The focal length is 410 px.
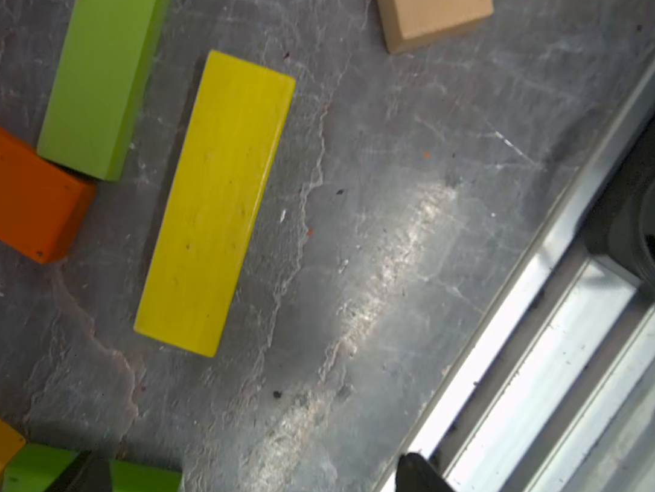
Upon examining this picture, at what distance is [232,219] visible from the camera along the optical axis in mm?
126

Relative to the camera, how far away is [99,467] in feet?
0.28

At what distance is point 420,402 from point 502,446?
36mm

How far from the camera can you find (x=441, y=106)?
149 millimetres

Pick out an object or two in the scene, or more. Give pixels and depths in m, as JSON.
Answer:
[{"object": "long green block", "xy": [108, 43], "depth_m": 0.116}, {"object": "bare grey table", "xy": [354, 210], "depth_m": 0.147}, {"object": "yellow block", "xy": [216, 202], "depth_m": 0.124}]

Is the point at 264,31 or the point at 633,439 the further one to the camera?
the point at 633,439

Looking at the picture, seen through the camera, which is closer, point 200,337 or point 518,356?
point 200,337

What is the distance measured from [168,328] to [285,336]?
43 millimetres

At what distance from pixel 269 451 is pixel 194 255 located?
0.08 metres

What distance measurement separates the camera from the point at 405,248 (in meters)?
0.15

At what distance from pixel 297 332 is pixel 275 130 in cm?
6.7

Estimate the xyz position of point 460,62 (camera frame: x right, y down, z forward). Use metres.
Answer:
(0.043, -0.058, 0.149)

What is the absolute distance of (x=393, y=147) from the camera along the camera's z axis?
147mm

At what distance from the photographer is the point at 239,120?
0.406 ft

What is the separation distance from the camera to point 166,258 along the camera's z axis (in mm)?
123

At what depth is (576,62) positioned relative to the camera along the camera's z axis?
0.511 ft

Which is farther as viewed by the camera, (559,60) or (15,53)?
(559,60)

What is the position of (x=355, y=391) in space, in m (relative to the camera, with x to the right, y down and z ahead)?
(0.009, 0.050, 0.153)
